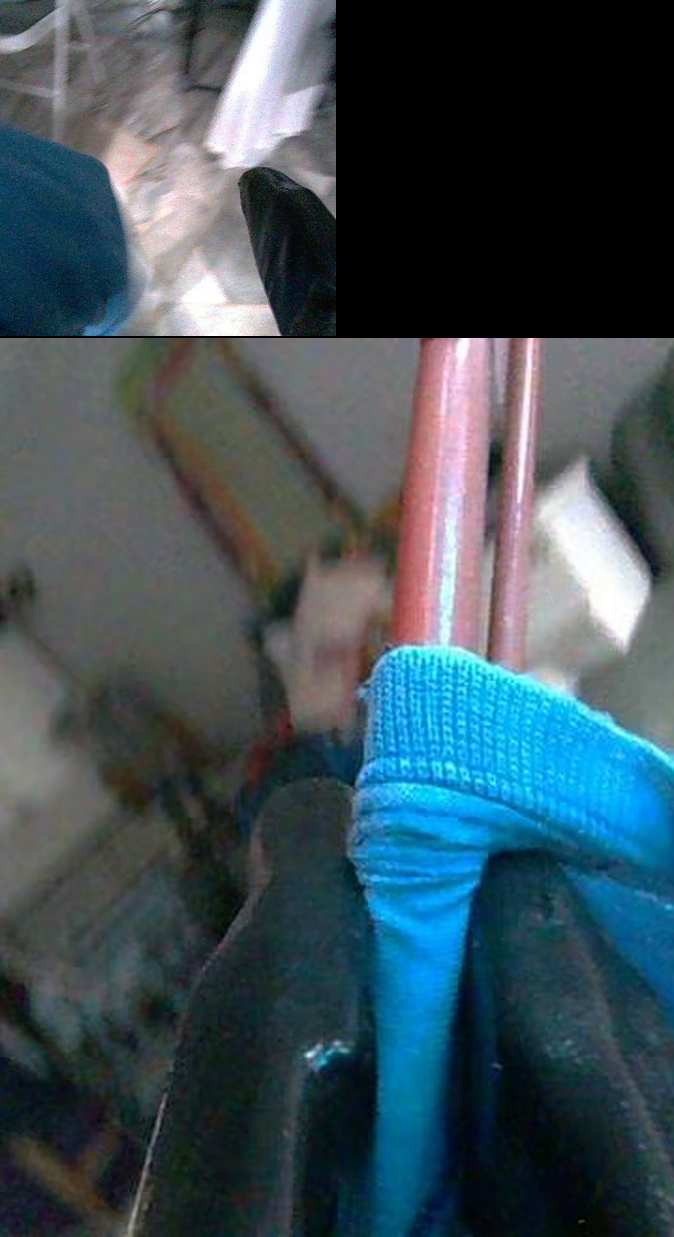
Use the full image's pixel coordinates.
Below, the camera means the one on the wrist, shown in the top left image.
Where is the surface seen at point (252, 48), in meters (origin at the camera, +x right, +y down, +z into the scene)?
(0.174, -0.249, 0.651)

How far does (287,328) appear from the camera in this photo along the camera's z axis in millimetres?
71

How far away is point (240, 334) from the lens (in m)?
0.753

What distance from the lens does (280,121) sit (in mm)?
858

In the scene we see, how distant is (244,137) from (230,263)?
0.344 metres

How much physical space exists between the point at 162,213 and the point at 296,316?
0.859 metres

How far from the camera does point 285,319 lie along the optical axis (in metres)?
0.072

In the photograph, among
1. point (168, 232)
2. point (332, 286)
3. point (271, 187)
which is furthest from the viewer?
point (168, 232)

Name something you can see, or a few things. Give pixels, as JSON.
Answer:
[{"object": "blue cloth", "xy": [5, 241]}]

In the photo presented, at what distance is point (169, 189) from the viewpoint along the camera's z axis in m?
0.972

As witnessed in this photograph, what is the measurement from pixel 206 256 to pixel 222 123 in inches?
14.38

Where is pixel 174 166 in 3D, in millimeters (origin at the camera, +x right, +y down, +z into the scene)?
(20, -7, 1028)

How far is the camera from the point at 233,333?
2.471ft

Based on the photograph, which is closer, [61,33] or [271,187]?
[271,187]

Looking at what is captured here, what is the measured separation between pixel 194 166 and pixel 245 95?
37.0cm

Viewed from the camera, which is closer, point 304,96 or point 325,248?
point 325,248

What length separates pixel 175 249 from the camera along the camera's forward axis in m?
0.859

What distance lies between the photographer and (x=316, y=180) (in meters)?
1.008
